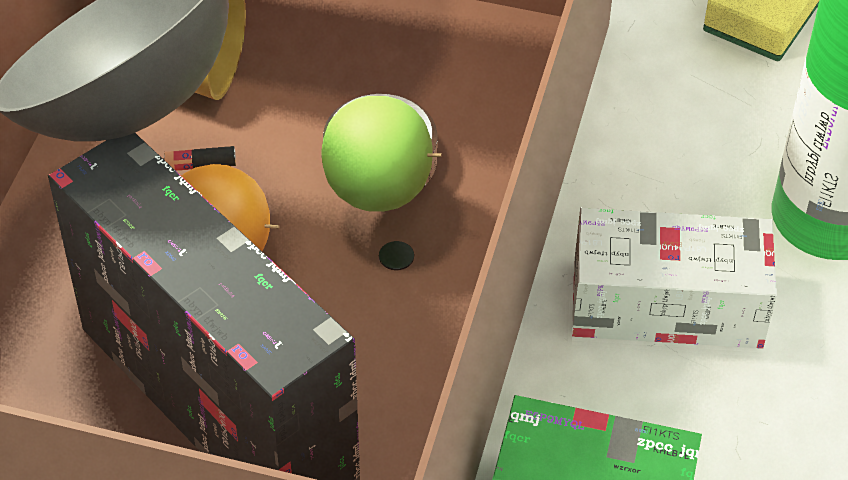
How far off is the coin @ [396, 255] from whoever took this picture (m)? No need to be exact. Digits only.
=> 1.4
I want to know how far the surface at [630, 239] is from the camera. (in m) No need to be exact. Digits only.
=> 1.3
Report the depth value at the battery @ [200, 157]. (in m) No need to be exact. Digits only.
=> 1.3
Please report the distance between the lens and the box @ [205, 317]. (in m) No need to be exact. Digits only.
=> 1.1
What is the depth value of the surface at [403, 369] (m)? No need to be exact. Digits only.
=> 1.3
camera to the surface at [568, 19] distance pls
(in m) No need to be exact. Digits only.
=> 1.2
How far off is the coin @ [396, 255] from the surface at [63, 193] (m)? No need to be exact. Digits only.
=> 0.3
